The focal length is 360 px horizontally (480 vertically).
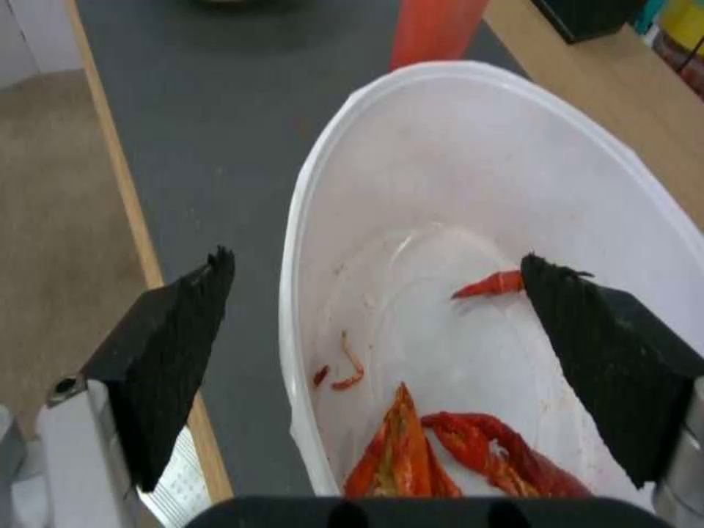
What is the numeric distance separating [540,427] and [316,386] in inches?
5.83

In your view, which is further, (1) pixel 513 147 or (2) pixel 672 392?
(1) pixel 513 147

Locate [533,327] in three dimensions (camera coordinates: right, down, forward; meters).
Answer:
(0.131, 0.035, 0.256)

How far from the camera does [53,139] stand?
3.555 ft

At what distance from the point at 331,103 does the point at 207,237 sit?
14.5cm

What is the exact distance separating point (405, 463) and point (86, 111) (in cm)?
138.4

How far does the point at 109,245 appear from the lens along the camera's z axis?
0.994 m

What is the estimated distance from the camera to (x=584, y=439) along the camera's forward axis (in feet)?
0.741

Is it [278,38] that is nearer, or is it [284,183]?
[284,183]

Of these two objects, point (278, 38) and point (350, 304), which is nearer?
point (350, 304)

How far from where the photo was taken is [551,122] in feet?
0.703

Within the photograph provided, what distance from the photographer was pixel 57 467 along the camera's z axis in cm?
6.0

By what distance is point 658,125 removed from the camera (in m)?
0.416

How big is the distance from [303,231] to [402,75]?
98mm

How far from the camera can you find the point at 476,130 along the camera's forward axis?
0.232 m

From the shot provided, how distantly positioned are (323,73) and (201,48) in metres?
0.109

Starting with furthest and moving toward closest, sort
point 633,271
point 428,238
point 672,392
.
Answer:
point 428,238
point 633,271
point 672,392

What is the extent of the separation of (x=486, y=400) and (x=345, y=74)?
9.65 inches

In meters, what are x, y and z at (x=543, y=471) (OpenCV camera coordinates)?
(0.106, 0.087, 0.195)

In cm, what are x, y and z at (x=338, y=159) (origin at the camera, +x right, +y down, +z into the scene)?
(-0.7, -4.3, 19.5)

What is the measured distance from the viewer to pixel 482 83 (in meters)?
0.215

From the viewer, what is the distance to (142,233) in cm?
23.1

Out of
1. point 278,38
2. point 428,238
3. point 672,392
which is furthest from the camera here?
point 278,38
